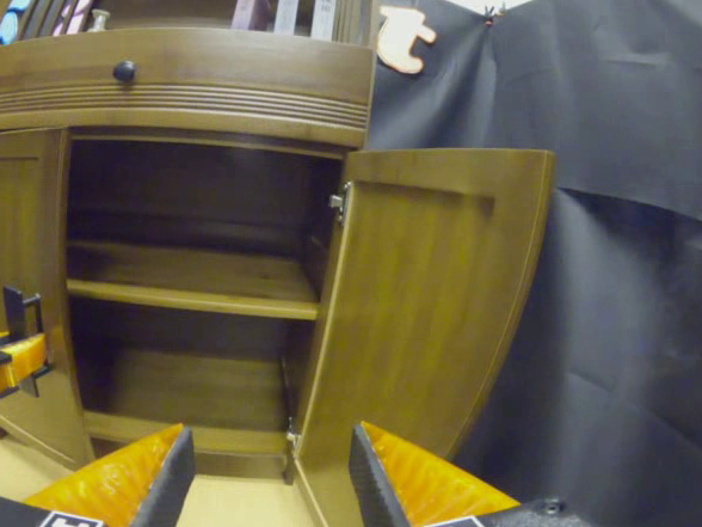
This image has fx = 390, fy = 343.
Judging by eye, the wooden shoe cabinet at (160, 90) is three hundred forty-eight millimetres from the camera.
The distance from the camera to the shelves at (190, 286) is four hundred seventy-two millimetres.
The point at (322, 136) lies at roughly four hundred two millimetres from the camera.
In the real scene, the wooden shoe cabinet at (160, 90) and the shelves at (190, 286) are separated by two hundred eighty-nine millimetres, point to point.
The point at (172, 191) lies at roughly seven hundred seventeen millimetres from the camera.
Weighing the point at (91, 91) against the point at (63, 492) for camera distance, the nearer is the point at (63, 492).
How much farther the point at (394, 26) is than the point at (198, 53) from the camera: six hundred seven millimetres.
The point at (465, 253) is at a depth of two hundred twenty-nine millimetres.
